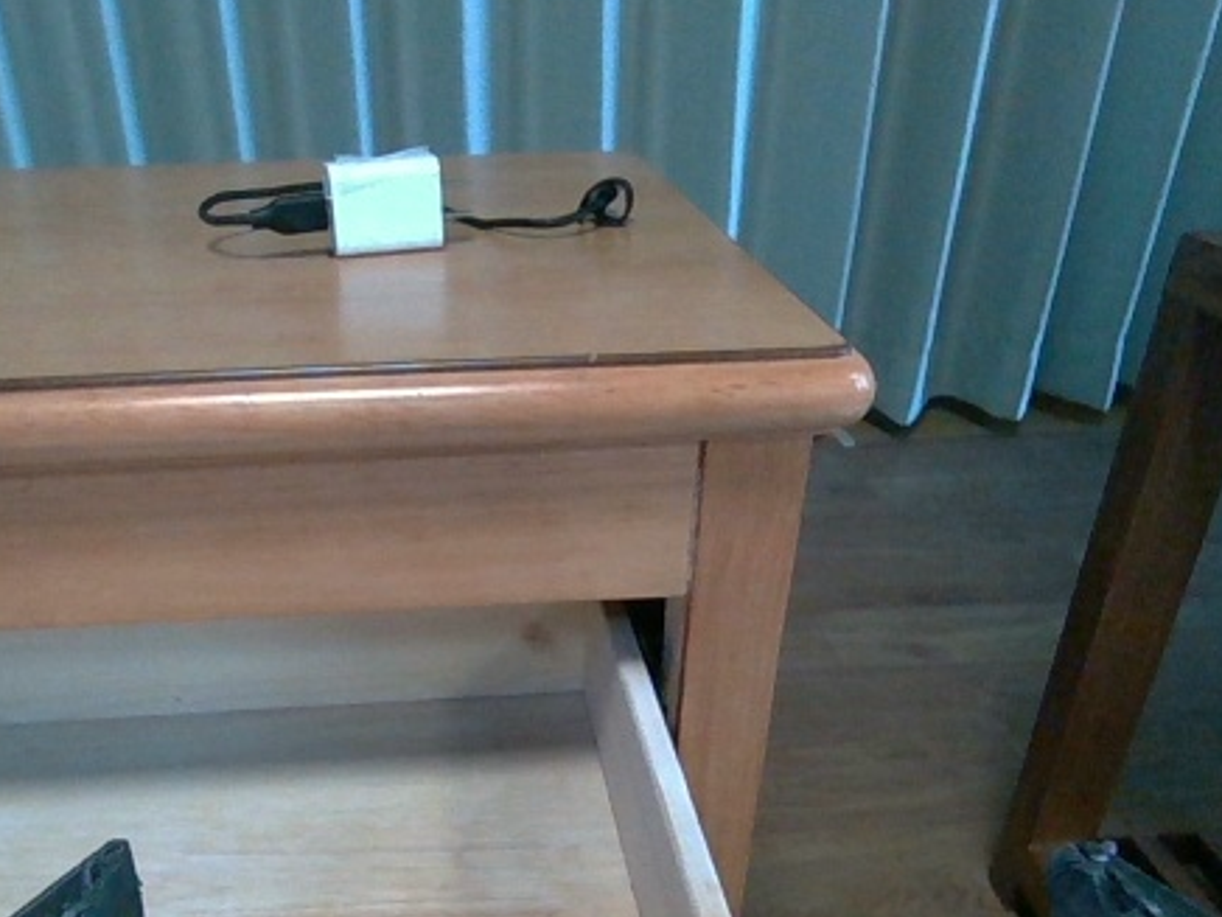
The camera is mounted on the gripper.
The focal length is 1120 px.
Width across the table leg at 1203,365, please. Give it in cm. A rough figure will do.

To fit around the table leg at 1203,365, the fingers should spread 6 centimetres.

